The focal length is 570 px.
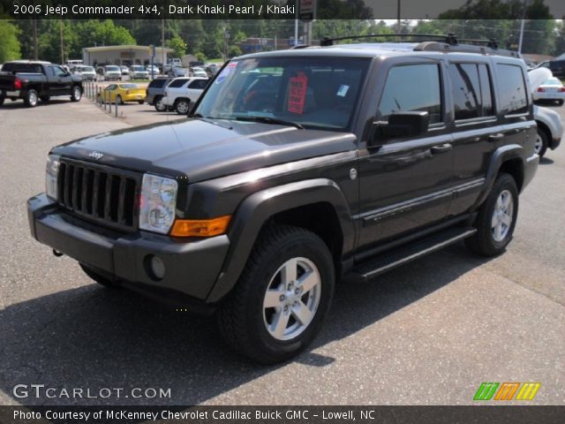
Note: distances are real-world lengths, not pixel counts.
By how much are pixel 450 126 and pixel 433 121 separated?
0.23 metres

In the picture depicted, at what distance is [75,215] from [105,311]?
33.8 inches

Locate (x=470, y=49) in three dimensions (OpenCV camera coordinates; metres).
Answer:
(1.74, -1.51, 5.25)

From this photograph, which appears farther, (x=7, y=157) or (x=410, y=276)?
(x=7, y=157)

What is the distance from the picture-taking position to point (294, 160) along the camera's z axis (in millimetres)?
3396

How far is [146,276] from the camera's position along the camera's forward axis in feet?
9.78

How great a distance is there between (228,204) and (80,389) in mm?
1295

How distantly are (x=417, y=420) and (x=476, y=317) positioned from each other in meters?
1.49

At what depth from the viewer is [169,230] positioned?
3004 millimetres

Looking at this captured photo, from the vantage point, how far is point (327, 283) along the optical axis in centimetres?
362

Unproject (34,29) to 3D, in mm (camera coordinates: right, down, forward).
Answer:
(-29571, -21769, 67688)

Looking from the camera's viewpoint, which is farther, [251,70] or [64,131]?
[64,131]

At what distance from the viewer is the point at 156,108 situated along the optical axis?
27.0m

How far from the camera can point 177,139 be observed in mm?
3613

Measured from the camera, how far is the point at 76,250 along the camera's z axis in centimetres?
330

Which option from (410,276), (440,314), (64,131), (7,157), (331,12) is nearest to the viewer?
(440,314)

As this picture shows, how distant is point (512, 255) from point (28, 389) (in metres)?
4.58

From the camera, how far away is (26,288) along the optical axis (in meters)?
4.46

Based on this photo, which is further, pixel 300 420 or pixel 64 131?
pixel 64 131

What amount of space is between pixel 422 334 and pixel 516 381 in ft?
2.32

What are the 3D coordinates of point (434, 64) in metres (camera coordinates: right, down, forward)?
(1.22, -1.18, 4.54)

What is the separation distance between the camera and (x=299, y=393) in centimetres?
314

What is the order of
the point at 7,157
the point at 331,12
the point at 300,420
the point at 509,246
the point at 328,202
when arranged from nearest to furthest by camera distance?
the point at 300,420 < the point at 328,202 < the point at 509,246 < the point at 7,157 < the point at 331,12
